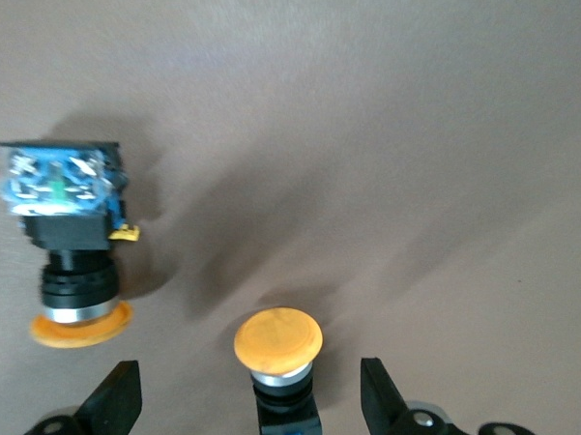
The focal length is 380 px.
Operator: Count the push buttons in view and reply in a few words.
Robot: Two push buttons.
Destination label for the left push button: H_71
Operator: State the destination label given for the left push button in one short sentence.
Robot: The destination label for the left push button is H_71.
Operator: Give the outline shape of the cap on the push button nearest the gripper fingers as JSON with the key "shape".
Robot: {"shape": "round"}
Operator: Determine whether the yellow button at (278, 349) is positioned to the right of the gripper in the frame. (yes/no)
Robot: yes
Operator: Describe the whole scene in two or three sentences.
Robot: Two push buttons with yellow-orange caps and black bodies lie on a plain greyish surface, one at the left and one near the bottom centre. The left one has a translucent blue part at its far end. Black gripper fingers reach in from the bottom edge, and soft shadows fall across the surface.
